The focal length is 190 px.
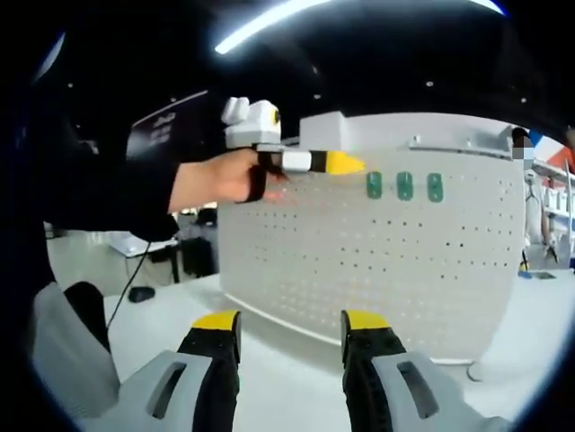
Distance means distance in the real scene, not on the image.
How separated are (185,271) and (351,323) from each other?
2.96m

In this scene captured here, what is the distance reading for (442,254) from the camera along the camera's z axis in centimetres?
22.1

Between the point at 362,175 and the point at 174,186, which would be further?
the point at 362,175

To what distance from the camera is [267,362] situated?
0.27 m

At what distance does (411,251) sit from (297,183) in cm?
24.0

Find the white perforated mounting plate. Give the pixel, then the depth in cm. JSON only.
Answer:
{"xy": [376, 251], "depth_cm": 28.6}

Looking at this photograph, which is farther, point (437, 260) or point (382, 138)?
point (382, 138)

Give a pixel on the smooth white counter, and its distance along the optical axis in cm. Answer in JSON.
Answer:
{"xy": [260, 359], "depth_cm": 27.9}

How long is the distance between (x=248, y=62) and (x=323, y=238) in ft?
8.26

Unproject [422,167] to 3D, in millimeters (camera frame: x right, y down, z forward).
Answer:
(203, -84, 234)

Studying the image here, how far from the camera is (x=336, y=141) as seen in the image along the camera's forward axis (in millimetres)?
2604

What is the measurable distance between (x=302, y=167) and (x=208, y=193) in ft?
0.42

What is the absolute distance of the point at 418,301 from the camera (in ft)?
0.80

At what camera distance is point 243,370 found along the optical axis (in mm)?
245

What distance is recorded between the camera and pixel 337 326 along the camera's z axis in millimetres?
328

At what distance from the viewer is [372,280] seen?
0.952 ft

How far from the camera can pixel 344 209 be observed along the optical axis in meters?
0.32

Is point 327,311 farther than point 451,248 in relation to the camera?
Yes

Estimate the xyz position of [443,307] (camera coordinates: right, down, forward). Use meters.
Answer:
(0.250, 0.140, 0.214)
